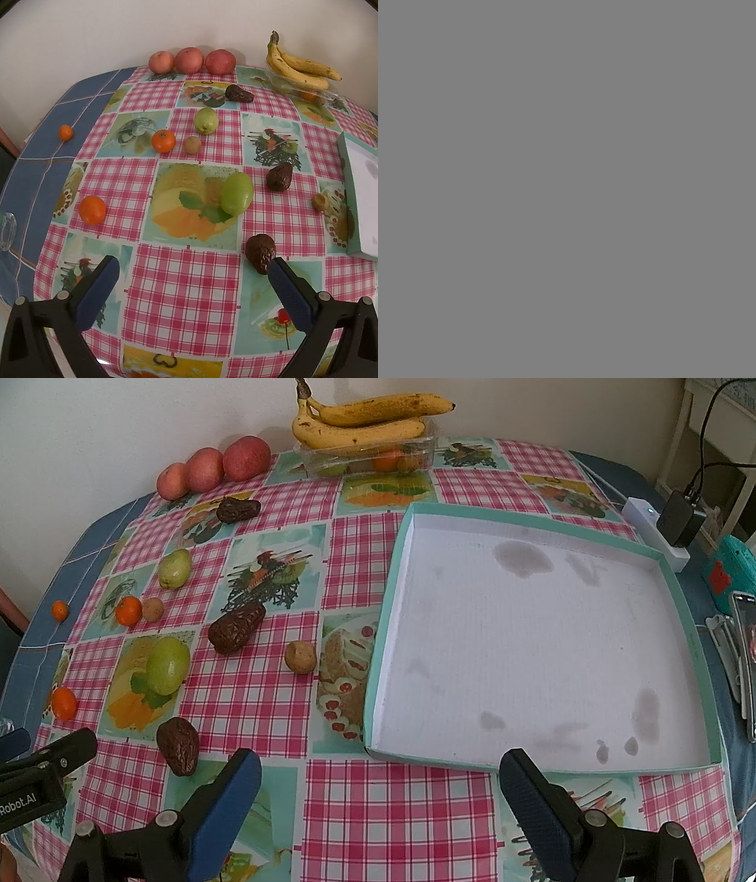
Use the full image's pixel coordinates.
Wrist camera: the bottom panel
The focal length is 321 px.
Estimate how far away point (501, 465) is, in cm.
37.6
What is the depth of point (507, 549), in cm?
28.0
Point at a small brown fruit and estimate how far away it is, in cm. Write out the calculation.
Position in the image: (300, 657)
Opposite edges: (300, 639), (300, 674)
Span in the image = 674 - 639 = 35 px
Physical span ~ 2.5 cm
Depth = focal length * physical span / span in the image = 321 * 2.5 / 35 = 22.9 cm
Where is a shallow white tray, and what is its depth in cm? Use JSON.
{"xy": [380, 640], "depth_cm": 21.2}
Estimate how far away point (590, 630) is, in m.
0.23
